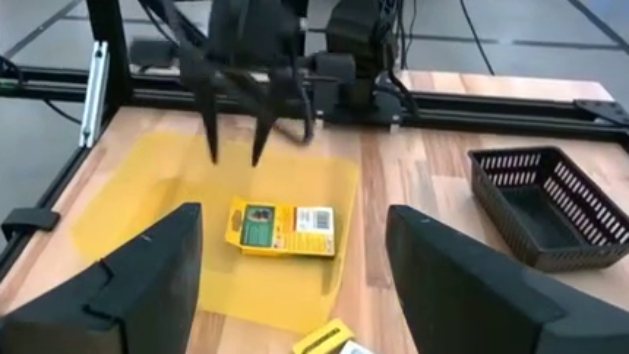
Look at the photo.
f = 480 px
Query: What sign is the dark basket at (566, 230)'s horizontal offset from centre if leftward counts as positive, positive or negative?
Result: negative
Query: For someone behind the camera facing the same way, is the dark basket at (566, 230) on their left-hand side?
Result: no
